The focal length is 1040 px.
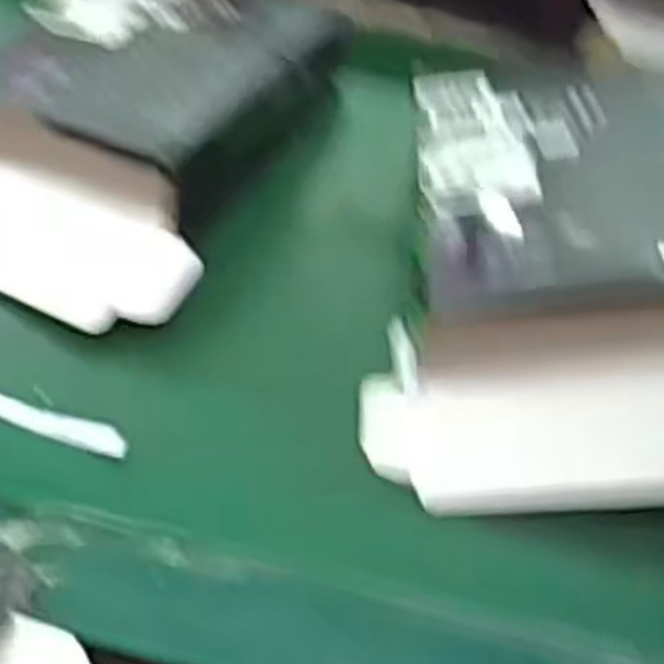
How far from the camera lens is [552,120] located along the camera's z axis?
56.0cm

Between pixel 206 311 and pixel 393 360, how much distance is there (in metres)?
0.10

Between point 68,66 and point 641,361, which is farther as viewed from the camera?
point 68,66

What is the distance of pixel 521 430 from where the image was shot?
510mm

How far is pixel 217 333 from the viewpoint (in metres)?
0.56

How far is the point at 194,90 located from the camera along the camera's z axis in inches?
22.98

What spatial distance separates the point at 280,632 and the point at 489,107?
302 mm

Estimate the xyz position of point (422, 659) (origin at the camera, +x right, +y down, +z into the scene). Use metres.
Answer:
(0.041, 0.146, 0.463)

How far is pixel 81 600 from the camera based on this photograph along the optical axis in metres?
0.46

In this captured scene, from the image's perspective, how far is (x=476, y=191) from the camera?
0.55 meters

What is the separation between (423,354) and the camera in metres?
0.54

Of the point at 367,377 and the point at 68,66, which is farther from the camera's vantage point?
the point at 68,66

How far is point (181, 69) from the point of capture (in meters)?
0.60

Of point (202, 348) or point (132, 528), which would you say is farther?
point (202, 348)

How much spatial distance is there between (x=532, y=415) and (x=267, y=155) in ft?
0.75

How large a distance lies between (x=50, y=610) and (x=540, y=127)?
1.136 feet

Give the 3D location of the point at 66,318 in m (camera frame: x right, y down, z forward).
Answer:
(-0.138, -0.007, 0.552)

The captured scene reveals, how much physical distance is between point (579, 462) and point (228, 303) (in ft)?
0.67

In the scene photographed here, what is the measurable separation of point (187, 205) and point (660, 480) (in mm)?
278

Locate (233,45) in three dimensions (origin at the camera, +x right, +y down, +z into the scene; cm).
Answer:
(-5.7, -16.8, 61.9)

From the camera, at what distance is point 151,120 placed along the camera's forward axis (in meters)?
0.56
